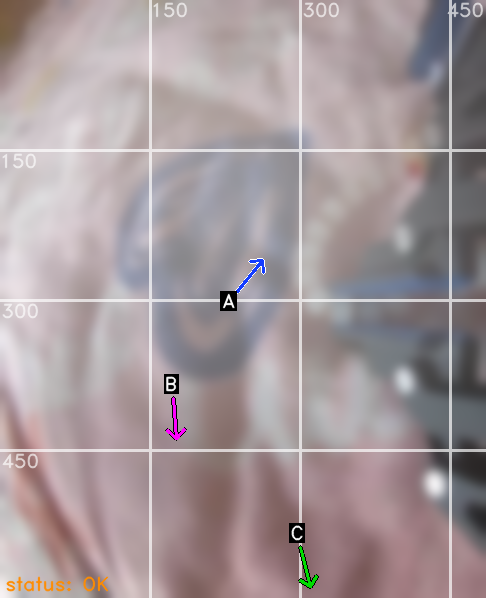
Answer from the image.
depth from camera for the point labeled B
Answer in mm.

Roughly 141 mm.

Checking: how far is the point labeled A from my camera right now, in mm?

Estimated at 138 mm.

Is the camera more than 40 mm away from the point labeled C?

Yes

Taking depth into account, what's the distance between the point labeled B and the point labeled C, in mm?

That's roughly 91 mm.

